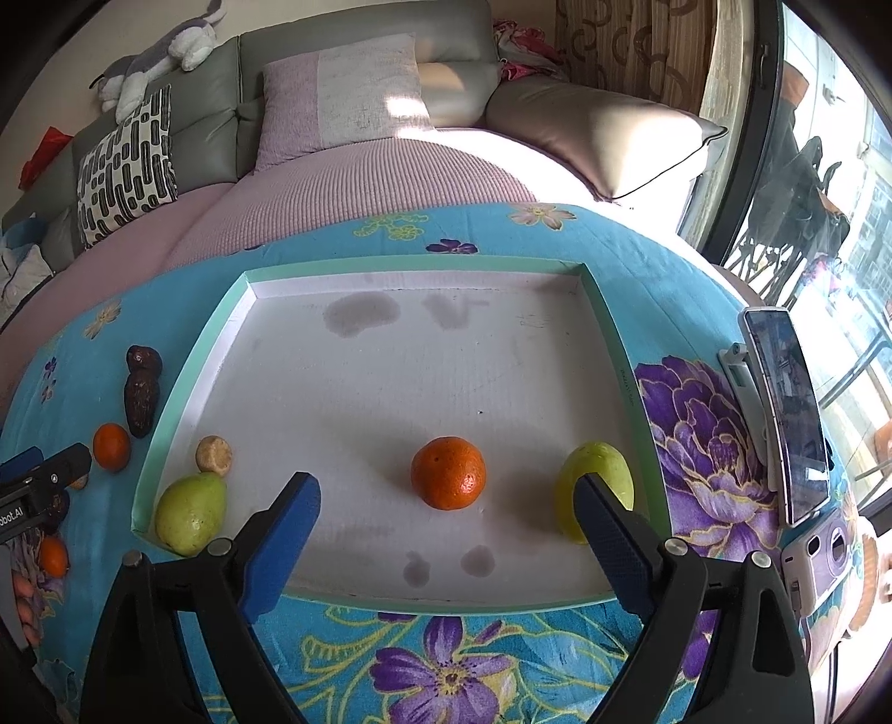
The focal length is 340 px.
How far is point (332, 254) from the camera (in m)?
0.314
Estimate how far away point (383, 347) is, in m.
0.232
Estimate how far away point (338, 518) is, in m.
0.164
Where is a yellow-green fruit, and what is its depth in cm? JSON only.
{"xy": [602, 458], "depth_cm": 14.2}
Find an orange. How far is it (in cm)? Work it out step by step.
Location: (447, 473)
Opposite edges: (410, 473), (485, 473)
Span in pixels = 485 - 410 = 75 px
Actual span ≈ 3.5 cm
Distance = focal length × actual span / span in pixels = 340 × 3.5 / 75 = 15.9 cm
